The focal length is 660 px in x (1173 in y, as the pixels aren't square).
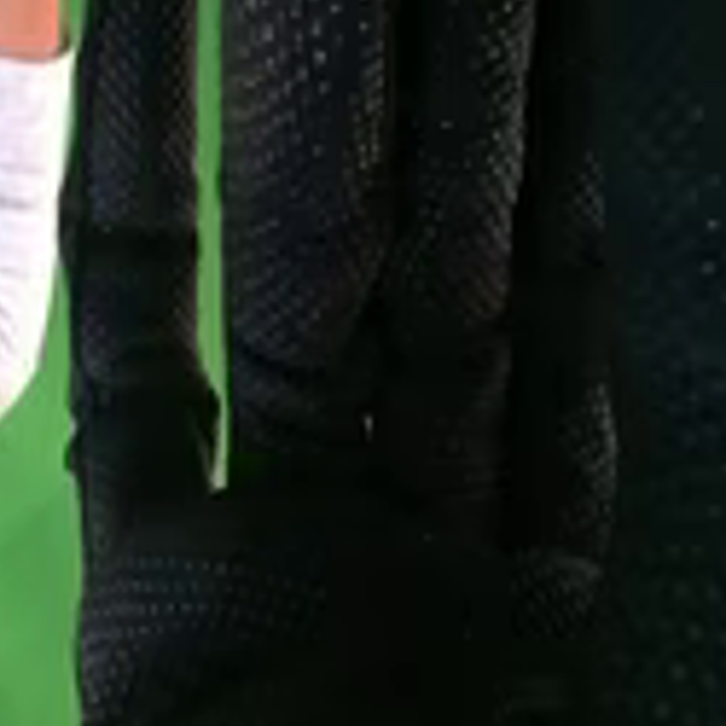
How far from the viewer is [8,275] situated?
642mm

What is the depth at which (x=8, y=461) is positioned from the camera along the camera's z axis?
133.4 cm

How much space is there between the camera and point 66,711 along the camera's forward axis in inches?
58.59

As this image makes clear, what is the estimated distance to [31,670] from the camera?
1423 mm
